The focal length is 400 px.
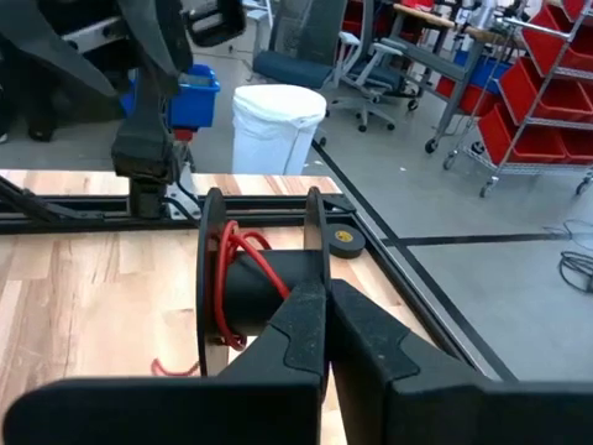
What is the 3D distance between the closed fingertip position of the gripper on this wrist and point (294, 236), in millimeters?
587

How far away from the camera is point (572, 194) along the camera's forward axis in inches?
133.11

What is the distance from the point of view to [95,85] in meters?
0.16

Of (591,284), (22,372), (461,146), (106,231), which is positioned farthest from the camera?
(461,146)

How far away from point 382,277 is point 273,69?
2370mm

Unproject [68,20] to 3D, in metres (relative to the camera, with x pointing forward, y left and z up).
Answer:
(0.197, 0.114, 0.101)

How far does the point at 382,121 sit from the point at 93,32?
12.897 feet

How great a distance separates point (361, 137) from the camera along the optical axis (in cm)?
346.9

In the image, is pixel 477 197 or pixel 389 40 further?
pixel 389 40

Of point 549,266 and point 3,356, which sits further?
point 549,266

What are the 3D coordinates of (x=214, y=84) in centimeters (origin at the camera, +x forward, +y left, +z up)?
(196.0, 40.6, 67.9)

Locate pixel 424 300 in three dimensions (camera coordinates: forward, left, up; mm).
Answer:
(605, -193, -119)

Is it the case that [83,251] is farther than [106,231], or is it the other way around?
[106,231]

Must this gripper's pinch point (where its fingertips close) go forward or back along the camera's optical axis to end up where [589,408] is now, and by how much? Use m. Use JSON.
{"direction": "back", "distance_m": 0.073}

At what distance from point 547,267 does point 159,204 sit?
2413 millimetres

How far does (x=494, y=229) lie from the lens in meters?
2.58

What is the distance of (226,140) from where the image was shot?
8.908 ft

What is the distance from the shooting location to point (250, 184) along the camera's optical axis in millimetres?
807

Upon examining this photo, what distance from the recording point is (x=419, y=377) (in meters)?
0.06

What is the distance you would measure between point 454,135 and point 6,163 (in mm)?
3431

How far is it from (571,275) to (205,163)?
2235mm

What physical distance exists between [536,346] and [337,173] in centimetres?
154.7

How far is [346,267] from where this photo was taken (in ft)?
2.15

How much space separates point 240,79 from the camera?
146.95 inches

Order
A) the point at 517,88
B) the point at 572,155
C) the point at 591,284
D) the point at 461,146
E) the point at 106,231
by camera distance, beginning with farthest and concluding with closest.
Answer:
the point at 461,146 → the point at 572,155 → the point at 517,88 → the point at 591,284 → the point at 106,231

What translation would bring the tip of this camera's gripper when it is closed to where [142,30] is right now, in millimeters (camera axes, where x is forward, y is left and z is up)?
(65, 76, 104)

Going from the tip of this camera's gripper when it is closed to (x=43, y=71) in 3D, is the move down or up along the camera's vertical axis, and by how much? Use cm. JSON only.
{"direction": "up", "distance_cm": 9.0}
